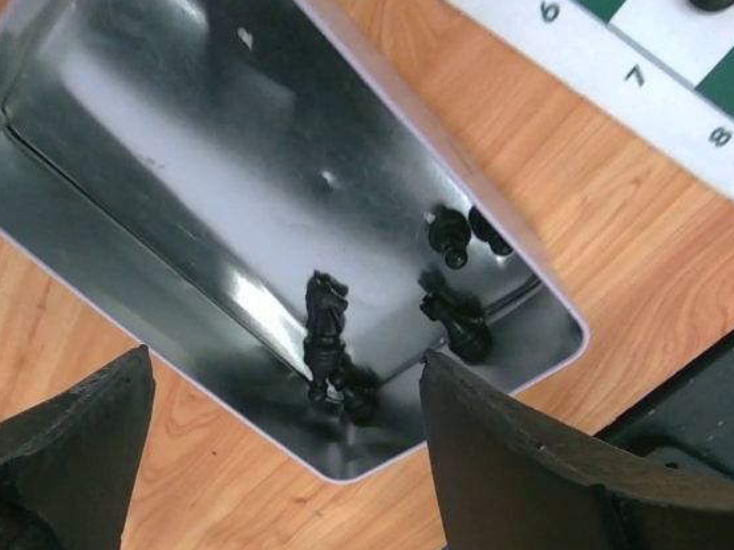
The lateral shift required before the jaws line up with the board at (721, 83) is 138 millimeters right.
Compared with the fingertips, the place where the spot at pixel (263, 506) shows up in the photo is lower.
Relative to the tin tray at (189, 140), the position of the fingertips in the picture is lower.
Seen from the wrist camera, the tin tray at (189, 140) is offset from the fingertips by 36 millimeters left.
